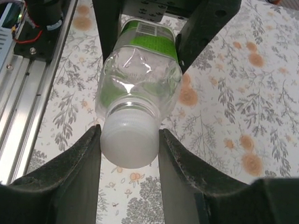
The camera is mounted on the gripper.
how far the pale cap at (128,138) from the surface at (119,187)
Somewhere around 11.7 in.
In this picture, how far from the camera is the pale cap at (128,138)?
That's 5.5 in.
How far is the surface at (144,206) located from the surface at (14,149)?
8.6 in or so.
